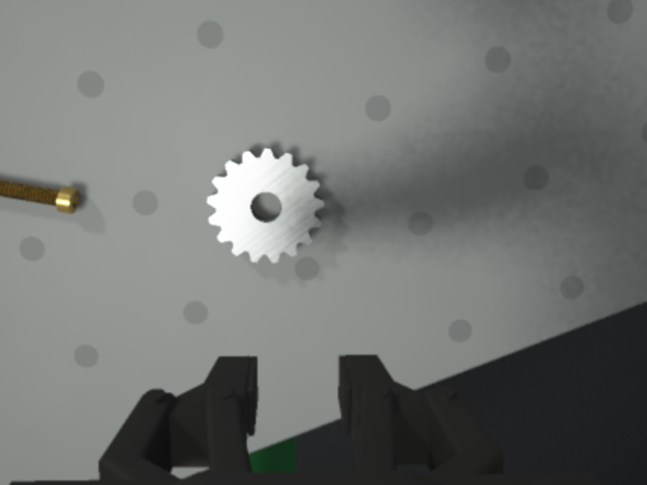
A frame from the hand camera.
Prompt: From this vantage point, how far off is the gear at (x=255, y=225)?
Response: 245mm

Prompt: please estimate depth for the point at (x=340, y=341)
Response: 269mm

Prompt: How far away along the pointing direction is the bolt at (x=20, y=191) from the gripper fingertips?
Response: 107mm

